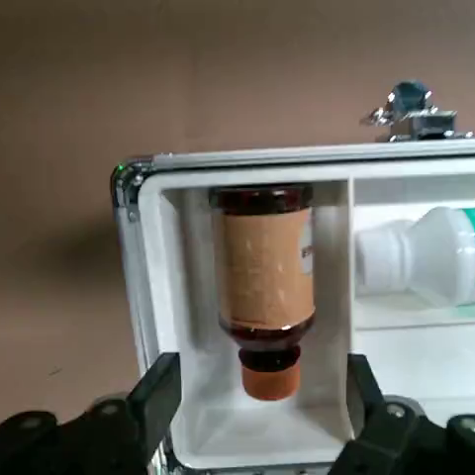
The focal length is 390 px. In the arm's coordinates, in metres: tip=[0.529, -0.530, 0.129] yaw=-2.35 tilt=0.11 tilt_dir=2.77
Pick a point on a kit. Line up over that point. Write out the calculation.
Kit: at (249, 454)
Where the gripper would land: (266, 353)
Gap right in the image: about -0.010 m
Gap up in the image: about -0.056 m
Image right, in the arm's axes = (cos(yaw), sin(yaw)) = (cos(-2.35), sin(-2.35)) = (-0.703, -0.711)
Image up, in the arm's axes = (-sin(yaw), cos(yaw)) = (0.711, -0.703)
Move = gap right * image right + gap up * image up = -0.010 * (-0.703, -0.711) + (-0.056) * (0.711, -0.703) = (-0.033, 0.046) m
New position = tip + move = (0.529, -0.530) + (-0.033, 0.046) = (0.496, -0.484) m
Distance to move = sqrt((-0.033)^2 + 0.046^2) = 0.057 m
Lined up before the move (within 0.02 m)? 0.057 >= 0.02, so no
